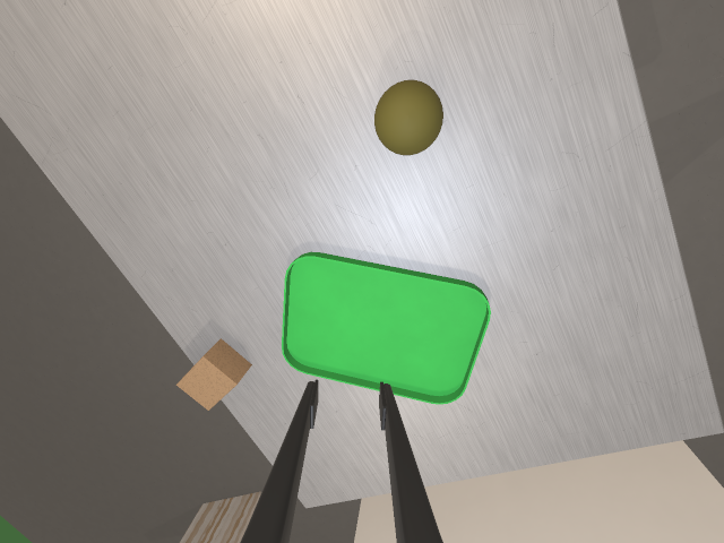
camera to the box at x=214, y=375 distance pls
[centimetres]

47.7 cm.

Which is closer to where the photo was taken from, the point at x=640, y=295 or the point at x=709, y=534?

The point at x=640, y=295.

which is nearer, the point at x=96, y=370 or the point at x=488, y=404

The point at x=488, y=404.

